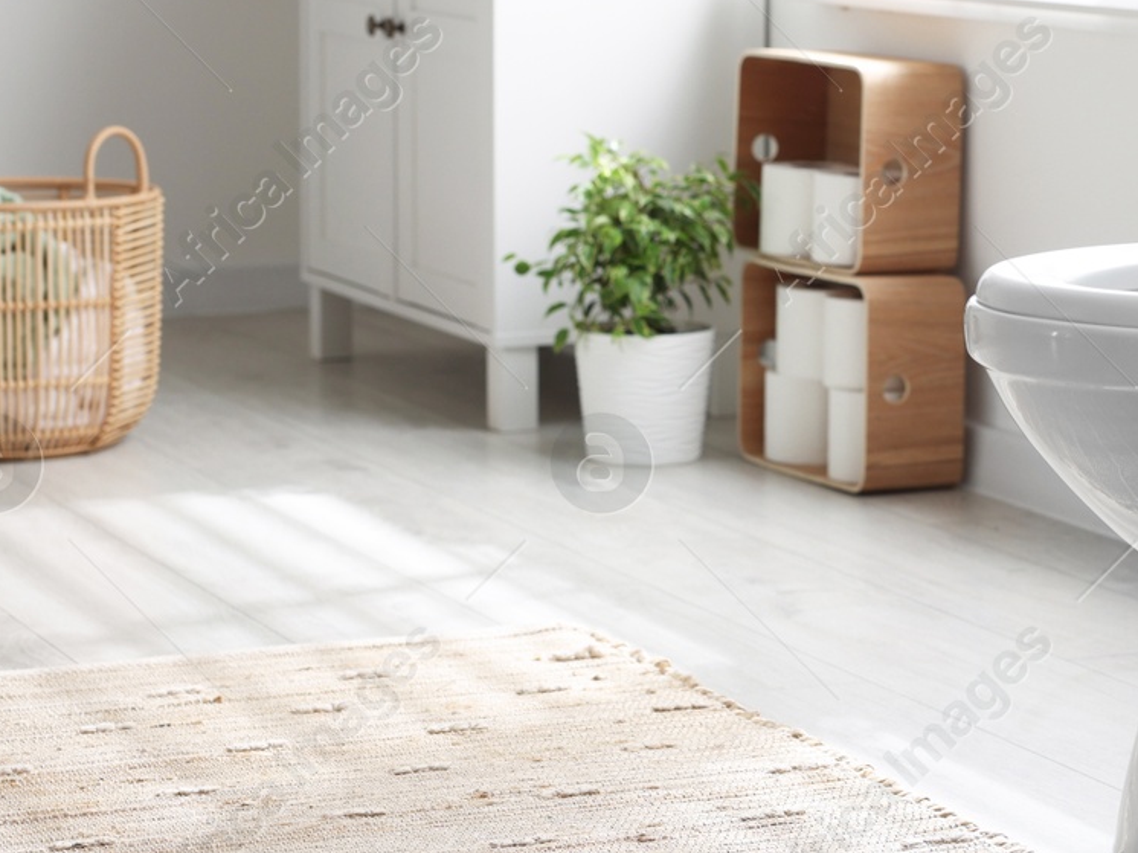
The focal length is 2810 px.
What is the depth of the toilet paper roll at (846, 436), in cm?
363.3
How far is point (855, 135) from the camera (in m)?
3.658
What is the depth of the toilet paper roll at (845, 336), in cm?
362.1
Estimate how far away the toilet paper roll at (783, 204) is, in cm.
376.8
